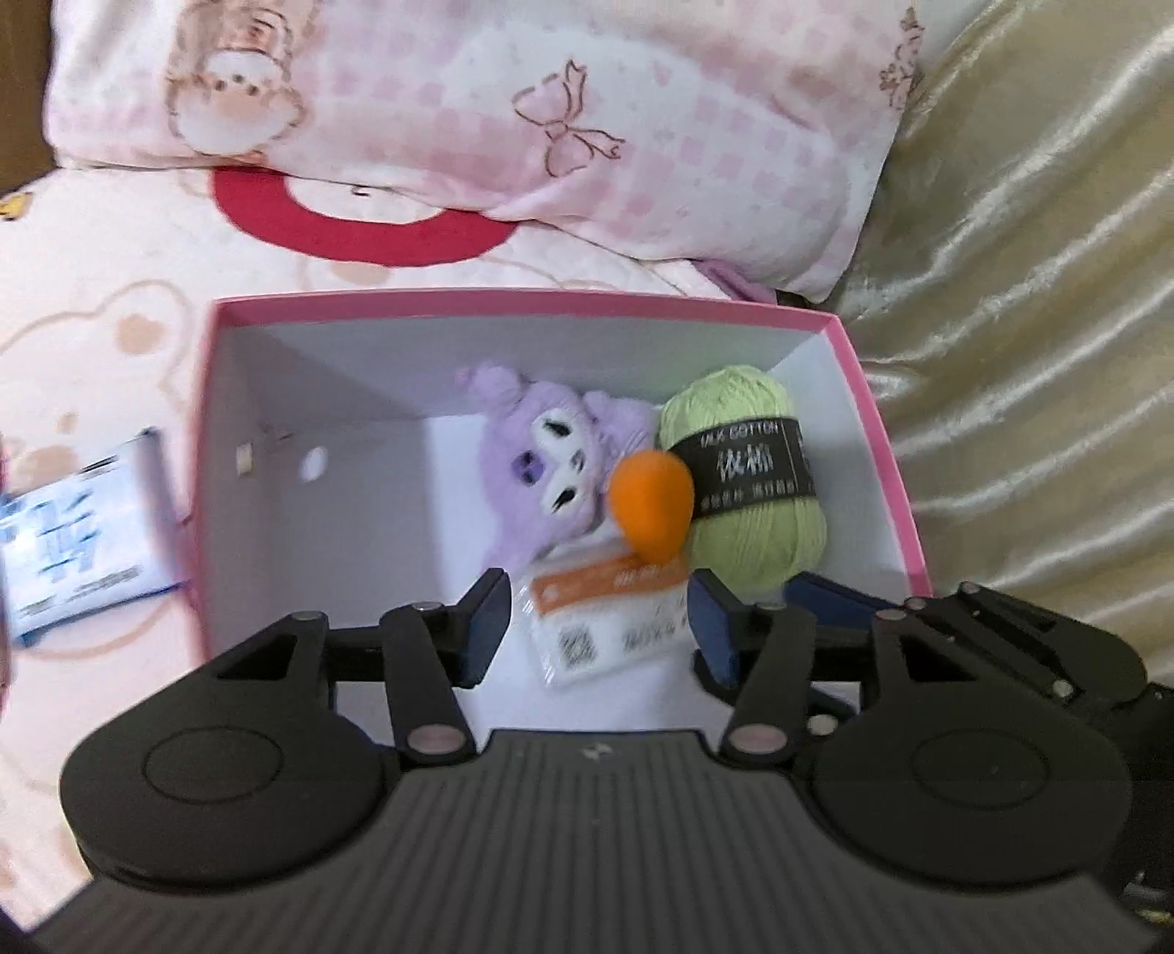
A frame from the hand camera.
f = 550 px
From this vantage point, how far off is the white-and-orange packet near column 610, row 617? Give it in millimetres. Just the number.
237
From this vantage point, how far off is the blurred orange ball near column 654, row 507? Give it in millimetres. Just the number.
245
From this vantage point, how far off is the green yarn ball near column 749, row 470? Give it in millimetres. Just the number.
249
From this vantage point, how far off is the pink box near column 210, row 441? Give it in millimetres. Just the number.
146
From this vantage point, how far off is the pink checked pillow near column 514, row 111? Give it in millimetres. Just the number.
270
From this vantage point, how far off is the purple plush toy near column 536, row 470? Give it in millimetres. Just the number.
245
